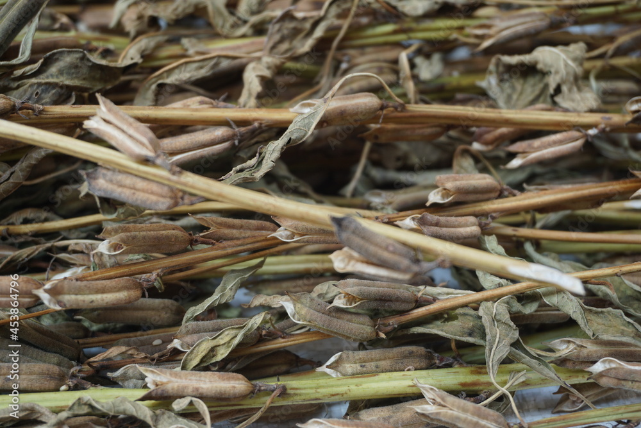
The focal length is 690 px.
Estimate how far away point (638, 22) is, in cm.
22.3
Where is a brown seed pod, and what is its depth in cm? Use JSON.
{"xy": [135, 189], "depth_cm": 15.0}
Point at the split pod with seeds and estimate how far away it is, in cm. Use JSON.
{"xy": [199, 384], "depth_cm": 15.3}
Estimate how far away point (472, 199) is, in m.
0.180
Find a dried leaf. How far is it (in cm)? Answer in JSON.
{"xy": [284, 141], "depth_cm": 16.5}
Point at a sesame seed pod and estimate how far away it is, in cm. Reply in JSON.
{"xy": [379, 360], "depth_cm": 16.8}
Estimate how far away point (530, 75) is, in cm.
21.1
